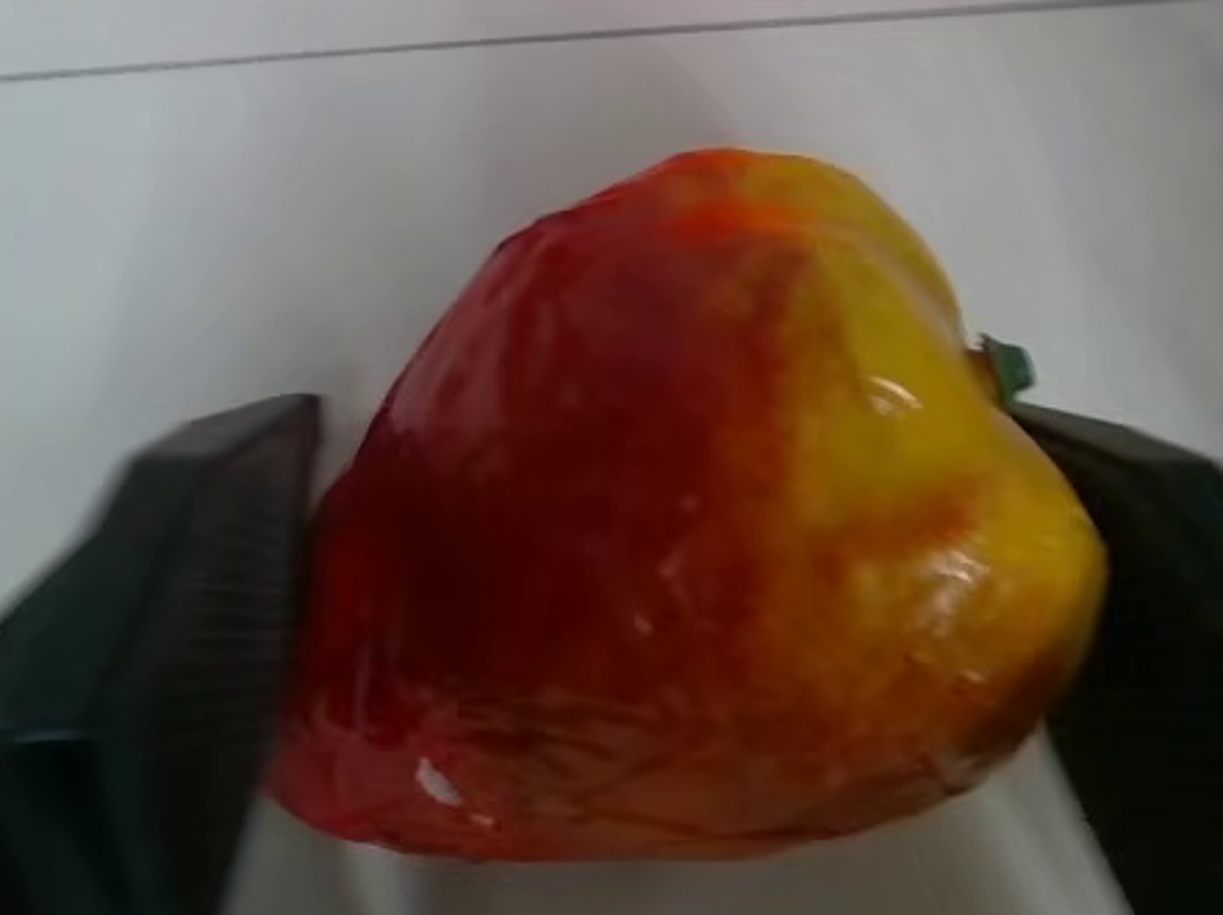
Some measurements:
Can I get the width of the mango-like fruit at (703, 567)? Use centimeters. approximately 5.5 cm
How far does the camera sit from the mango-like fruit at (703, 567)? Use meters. approximately 0.067 m
